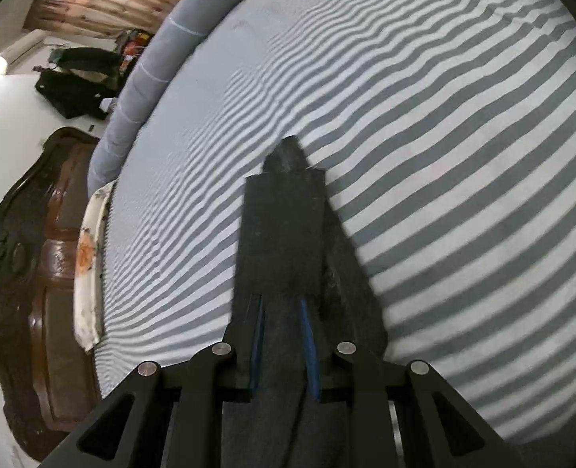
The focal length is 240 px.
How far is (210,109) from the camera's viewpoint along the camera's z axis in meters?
0.30

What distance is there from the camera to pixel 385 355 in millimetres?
104

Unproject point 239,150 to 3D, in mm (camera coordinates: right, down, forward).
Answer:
(-46, -81, 222)

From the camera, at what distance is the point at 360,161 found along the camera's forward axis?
13.6 cm

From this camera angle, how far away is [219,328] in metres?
0.19

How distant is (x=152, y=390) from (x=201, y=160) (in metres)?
0.27

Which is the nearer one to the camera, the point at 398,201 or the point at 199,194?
the point at 398,201

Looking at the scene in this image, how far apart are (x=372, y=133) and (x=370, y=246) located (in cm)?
6.9

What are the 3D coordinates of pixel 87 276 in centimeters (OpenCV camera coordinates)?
(-70.5, 14.5, 64.1)

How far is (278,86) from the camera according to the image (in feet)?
0.68

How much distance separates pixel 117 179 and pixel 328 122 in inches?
42.55

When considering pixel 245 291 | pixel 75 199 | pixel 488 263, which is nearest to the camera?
pixel 488 263

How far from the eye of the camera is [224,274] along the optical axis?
19.7cm

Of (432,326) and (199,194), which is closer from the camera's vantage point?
(432,326)

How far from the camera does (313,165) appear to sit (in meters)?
0.16

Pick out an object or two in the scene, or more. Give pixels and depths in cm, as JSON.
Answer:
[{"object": "pants", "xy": [286, 224], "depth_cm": 15.6}]

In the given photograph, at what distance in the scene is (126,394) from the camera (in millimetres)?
50

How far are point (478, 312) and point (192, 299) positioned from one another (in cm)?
23.2
